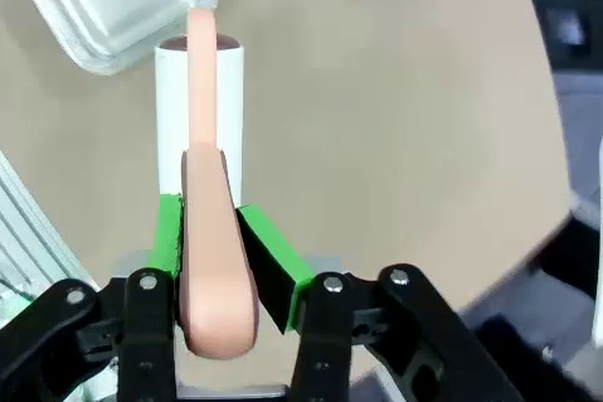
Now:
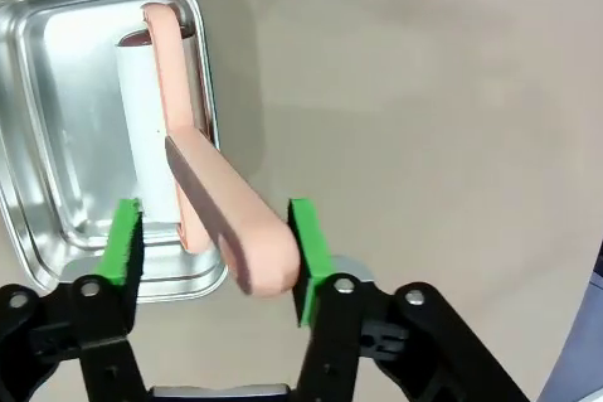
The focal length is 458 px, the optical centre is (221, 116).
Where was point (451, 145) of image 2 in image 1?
out of view
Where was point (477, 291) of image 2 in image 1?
[426, 7]
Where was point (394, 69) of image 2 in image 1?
out of view
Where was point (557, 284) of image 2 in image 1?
out of view
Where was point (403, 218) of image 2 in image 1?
out of view
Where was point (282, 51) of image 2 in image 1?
out of view
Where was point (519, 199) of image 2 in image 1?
out of view
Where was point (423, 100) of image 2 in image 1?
out of view
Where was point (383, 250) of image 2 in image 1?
out of view
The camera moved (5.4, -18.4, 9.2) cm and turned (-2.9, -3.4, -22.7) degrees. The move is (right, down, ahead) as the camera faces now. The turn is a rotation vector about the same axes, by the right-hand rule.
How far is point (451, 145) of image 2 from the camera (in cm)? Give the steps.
Match in image 1: out of view, so can't triangulate
Depth ≈ 28.3 cm
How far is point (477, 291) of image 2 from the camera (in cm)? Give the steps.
Match in image 1: (426, 7)
Lens distortion: too large to triangulate
Depth ≈ 32.0 cm
